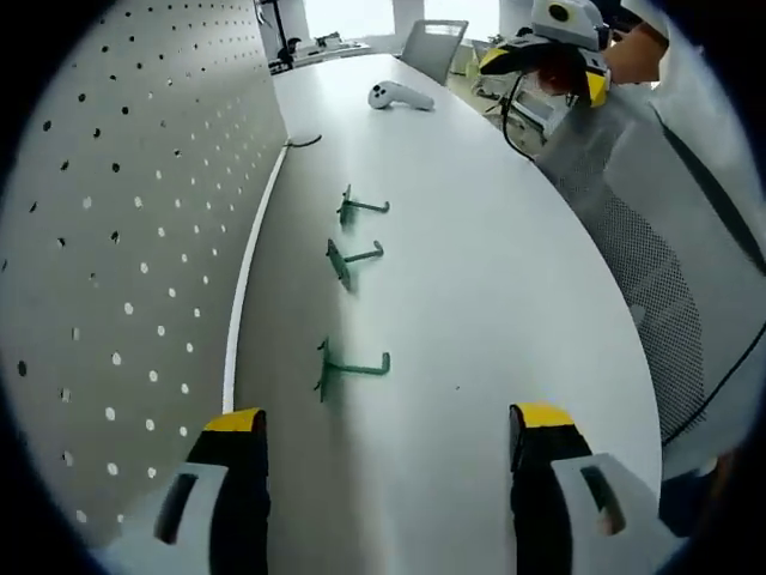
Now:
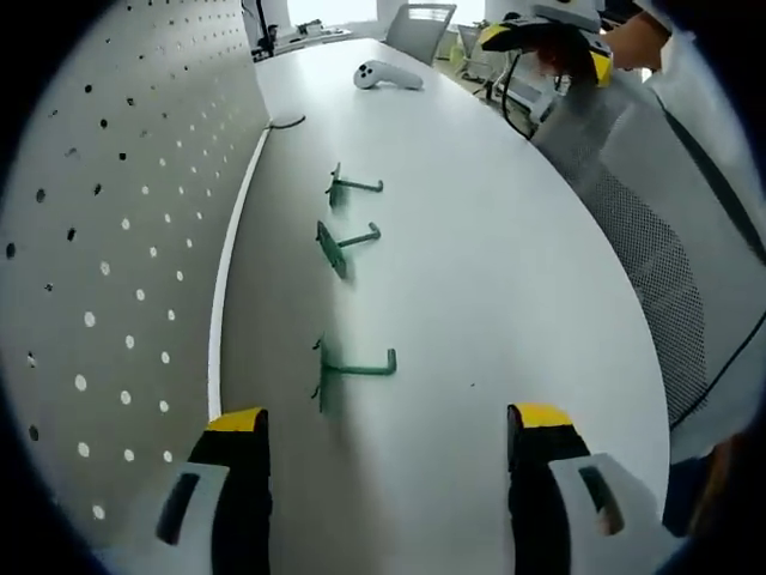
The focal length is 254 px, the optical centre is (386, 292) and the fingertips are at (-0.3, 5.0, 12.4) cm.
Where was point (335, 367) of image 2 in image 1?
[336, 365]
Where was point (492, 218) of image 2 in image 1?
[489, 238]
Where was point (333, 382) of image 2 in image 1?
[333, 379]
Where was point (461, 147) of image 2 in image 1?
[465, 169]
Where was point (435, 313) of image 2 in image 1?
[429, 322]
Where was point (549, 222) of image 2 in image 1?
[546, 241]
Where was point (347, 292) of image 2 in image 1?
[351, 302]
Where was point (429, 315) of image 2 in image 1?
[423, 324]
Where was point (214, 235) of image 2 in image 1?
[236, 247]
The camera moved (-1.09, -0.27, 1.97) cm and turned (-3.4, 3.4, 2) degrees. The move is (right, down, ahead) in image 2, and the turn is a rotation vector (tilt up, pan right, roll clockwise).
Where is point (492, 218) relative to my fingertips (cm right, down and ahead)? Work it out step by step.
Match in image 1: (489, 238)
Lens distortion: too large to triangulate
Depth ≈ 18.9 cm
Right of the camera ≈ 8.7 cm
Down from the camera ≈ -6.1 cm
Offset = (right, down, depth) - fingertips = (8.7, -6.1, 18.9) - (-0.3, 5.0, 12.4) = (9.0, -11.1, 6.5) cm
Between the fingers? no
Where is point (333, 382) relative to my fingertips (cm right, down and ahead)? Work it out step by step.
Match in image 1: (333, 379)
Lens distortion: small
With the camera's turn undone = (333, 379) rotated by (3.4, -3.4, -2) degrees = (321, 366)
Parallax in y = 366 - 382 = -16 px
Pixels from centre = 366 - 292 = 74 px
Depth = (focal length * move down - pixels from centre * move ahead) / parallax = (254 * (-0.27) - 74 * 1.97) / (-16) = (-68.58 - 145.78) / (-16) = -214.36 / (-16) = 13.4 cm
Right of the camera ≈ -3.0 cm
Down from the camera ≈ 5.0 cm
Offset = (right, down, depth) - fingertips = (-3.0, 5.0, 13.4) - (-0.3, 5.0, 12.4) = (-2.7, 0.0, 1.0) cm
Between the fingers? maybe
